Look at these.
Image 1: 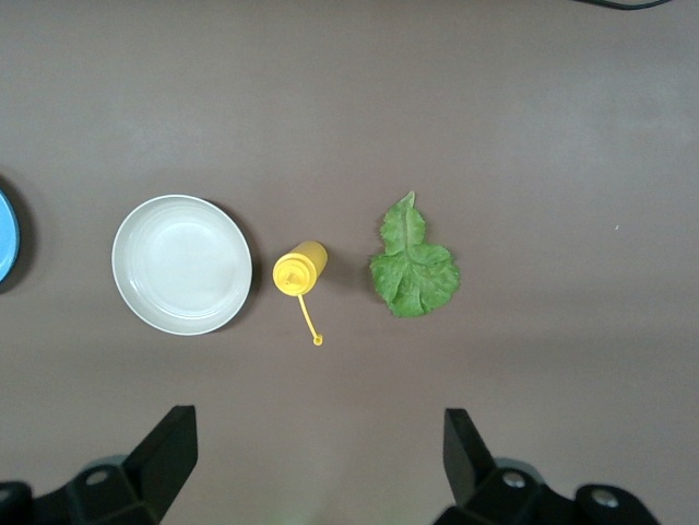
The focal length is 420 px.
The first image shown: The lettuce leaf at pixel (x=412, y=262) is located 42.4cm from the end effector's fingertips.
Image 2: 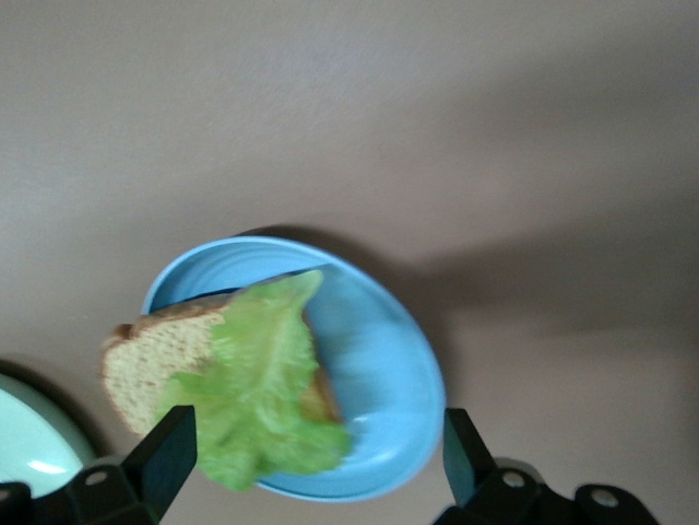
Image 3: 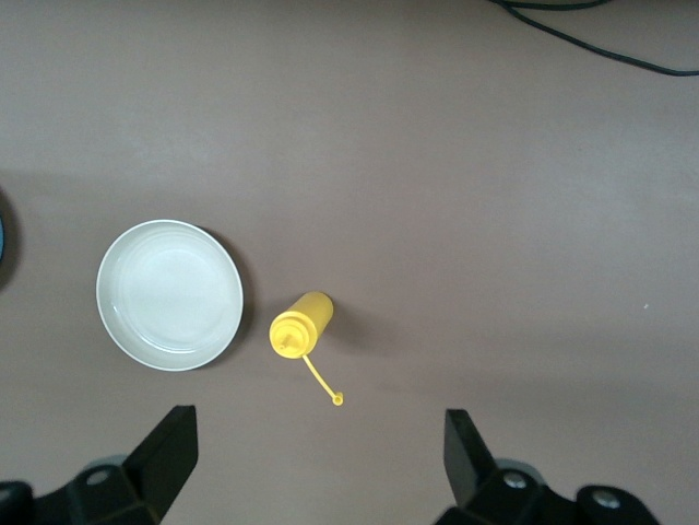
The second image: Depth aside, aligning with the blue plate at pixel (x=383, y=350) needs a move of 3.0cm right and 0.1cm up.
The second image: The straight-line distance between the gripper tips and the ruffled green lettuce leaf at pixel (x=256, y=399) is 8.4cm.
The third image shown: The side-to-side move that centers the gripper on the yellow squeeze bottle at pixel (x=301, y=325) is 3.6cm left.
